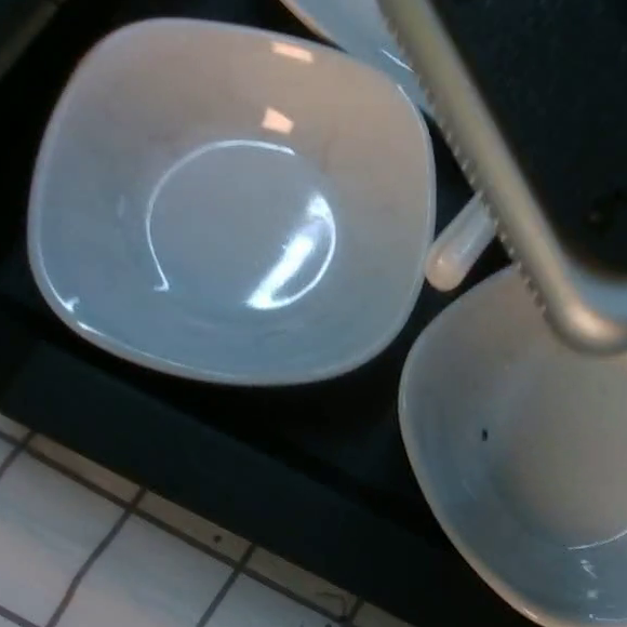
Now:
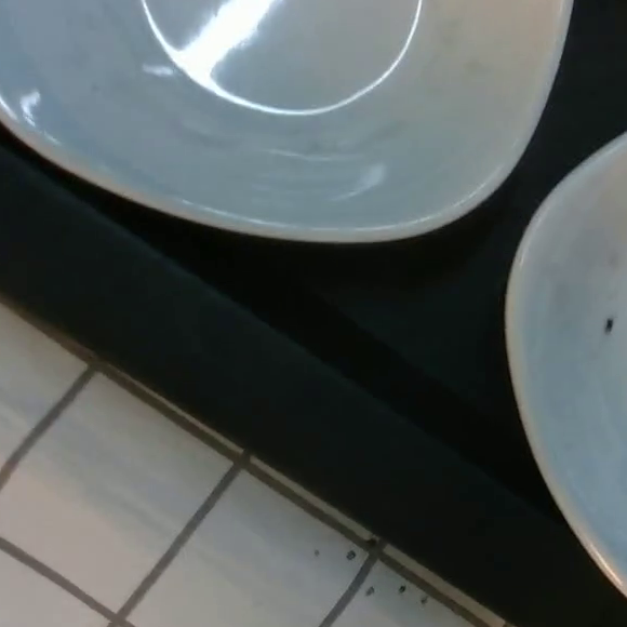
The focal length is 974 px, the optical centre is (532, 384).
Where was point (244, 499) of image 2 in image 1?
[244, 593]
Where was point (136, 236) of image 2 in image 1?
[156, 403]
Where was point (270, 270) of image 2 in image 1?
[249, 425]
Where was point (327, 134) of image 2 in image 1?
[279, 330]
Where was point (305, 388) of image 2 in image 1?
[279, 490]
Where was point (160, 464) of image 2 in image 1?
[181, 573]
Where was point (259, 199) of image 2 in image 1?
[237, 370]
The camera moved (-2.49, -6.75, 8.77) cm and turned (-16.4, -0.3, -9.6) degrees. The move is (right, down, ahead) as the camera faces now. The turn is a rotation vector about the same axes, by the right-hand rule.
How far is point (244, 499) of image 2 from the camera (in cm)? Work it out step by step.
In image 1: (244, 593)
Lens distortion: small
Without the rotation = (244, 593) rotated by (16.4, 0.3, 9.6) degrees = (246, 262)
Shift in y = 262 − 499 = -237 px
Pixels from centre = 262 − 384 = -122 px
Depth = (focal length × move down − pixels from centre × move ahead) ÷ shift = (974 × (-6.75) − (-122) × 8.77) ÷ (-237) = (-6574.5 − (-1069.94)) ÷ (-237) = -5504.56 ÷ (-237) = 23.2 cm
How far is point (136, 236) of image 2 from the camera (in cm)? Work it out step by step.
In image 1: (156, 403)
Lens distortion: small
Without the rotation = (156, 403) rotated by (16.4, 0.3, 9.6) degrees = (171, 53)
Shift in y = 53 − 236 = -183 px
Pixels from centre = 53 − 384 = -331 px
Depth = (focal length × move down − pixels from centre × move ahead) ÷ shift = (974 × (-6.75) − (-331) × 8.77) ÷ (-183) = (-6574.5 − (-2902.87)) ÷ (-183) = -3671.63 ÷ (-183) = 20.1 cm
